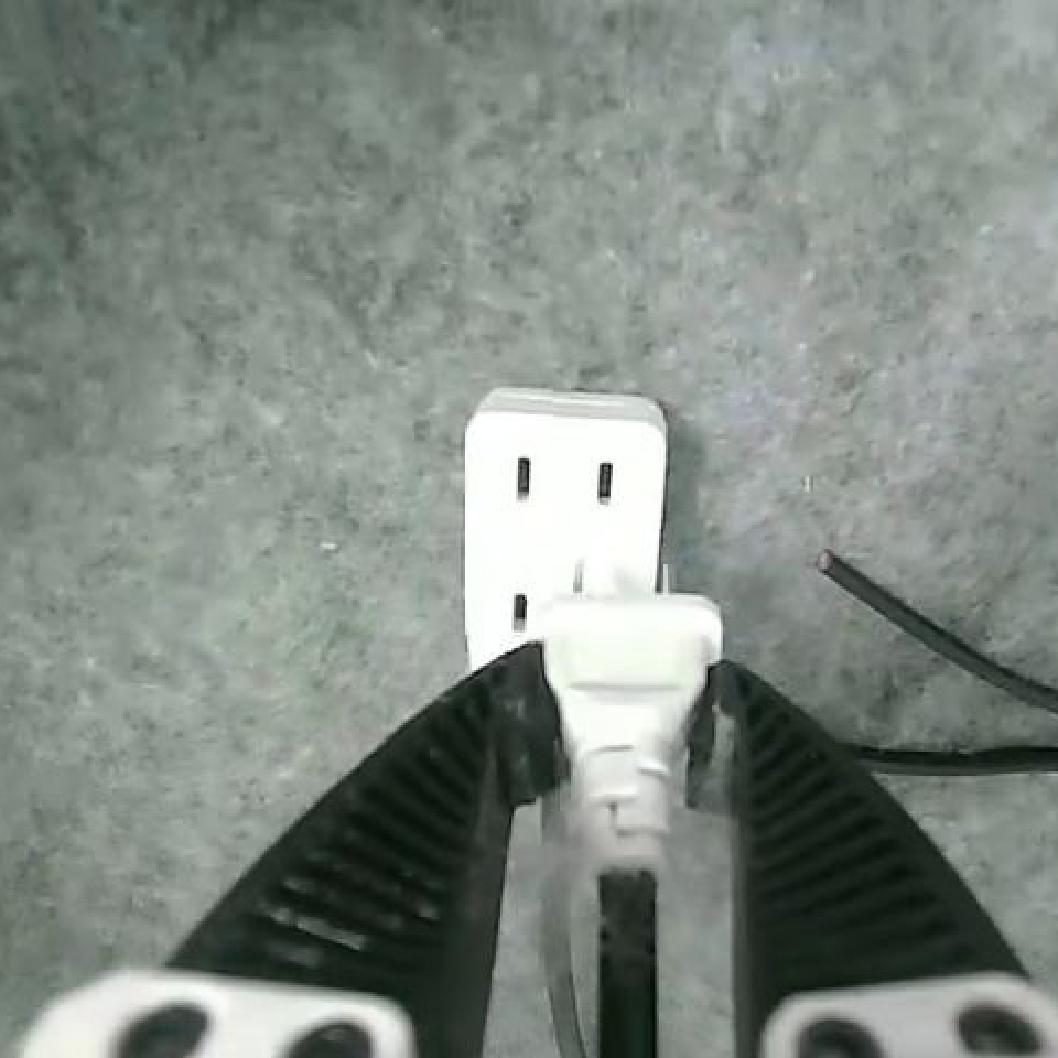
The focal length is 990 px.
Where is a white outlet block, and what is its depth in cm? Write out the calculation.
Position in the image: (565, 472)
Edges: (466, 527), (662, 527)
Size in pixels = 662 - 466 = 196 px
True size ~ 2.9 cm
Distance = focal length * true size / size in pixels = 990 * 2.9 / 196 = 14.6 cm
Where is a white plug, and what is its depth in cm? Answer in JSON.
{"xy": [631, 629], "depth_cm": 12.7}
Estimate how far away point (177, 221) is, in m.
0.15
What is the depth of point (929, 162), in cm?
14.1
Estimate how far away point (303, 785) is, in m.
0.19
